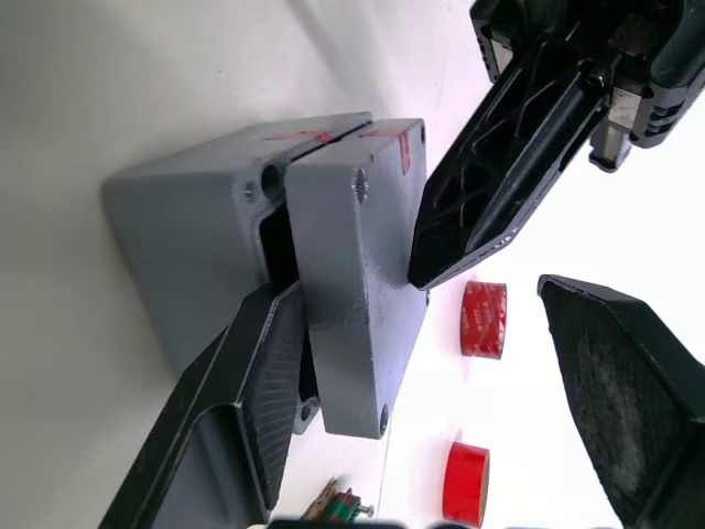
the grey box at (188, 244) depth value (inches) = 3.5
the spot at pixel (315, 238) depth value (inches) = 3.4
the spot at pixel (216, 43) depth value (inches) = 4.9
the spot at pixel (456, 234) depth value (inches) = 4.4
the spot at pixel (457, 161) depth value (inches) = 4.5
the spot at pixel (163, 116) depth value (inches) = 4.2
